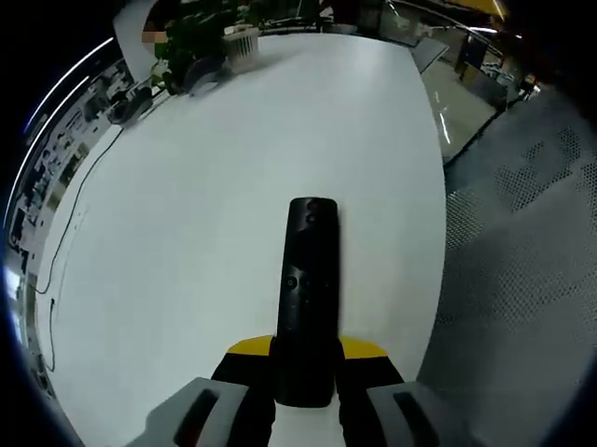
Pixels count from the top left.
Question: please estimate depth for pixel (240, 224)
Roughly is fine. Say it as you would aloud.
Answer: Sixteen centimetres

Question: please estimate depth for pixel (368, 269)
Roughly is fine. Say it as you would aloud.
Answer: Fourteen centimetres

Question: please estimate depth for pixel (254, 301)
Roughly is fine. Say it as you would aloud.
Answer: Thirteen centimetres

Question: please estimate depth for pixel (383, 237)
Roughly is fine. Say it as you would aloud.
Answer: Fifteen centimetres

